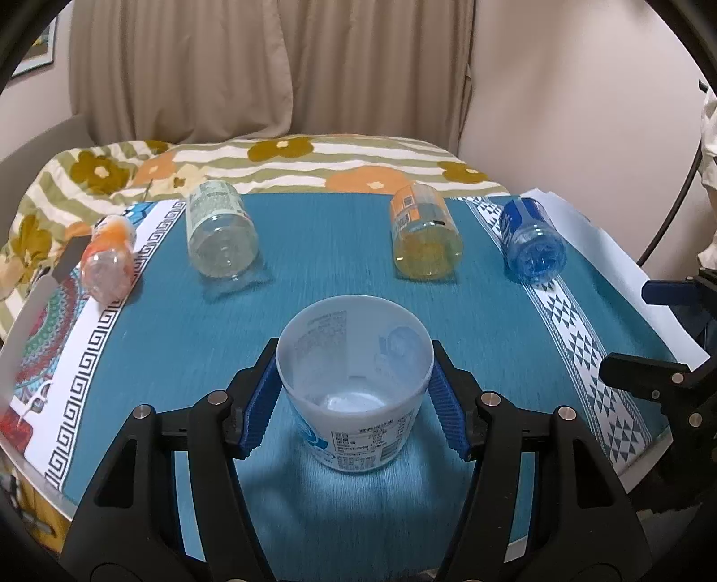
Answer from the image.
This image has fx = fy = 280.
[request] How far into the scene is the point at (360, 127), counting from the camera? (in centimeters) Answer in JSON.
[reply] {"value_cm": 131.1}
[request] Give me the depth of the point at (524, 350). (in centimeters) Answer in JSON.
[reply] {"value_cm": 19.0}
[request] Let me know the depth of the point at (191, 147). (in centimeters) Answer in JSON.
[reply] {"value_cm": 96.7}
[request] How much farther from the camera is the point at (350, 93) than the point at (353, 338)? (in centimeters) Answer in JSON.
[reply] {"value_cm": 105.1}
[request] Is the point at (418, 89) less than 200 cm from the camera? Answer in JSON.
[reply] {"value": true}
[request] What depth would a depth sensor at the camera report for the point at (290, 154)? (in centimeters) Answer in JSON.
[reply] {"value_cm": 92.8}
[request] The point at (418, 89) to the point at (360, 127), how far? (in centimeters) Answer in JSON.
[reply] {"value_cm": 38.9}
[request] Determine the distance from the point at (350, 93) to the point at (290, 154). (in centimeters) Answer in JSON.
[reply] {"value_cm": 57.7}
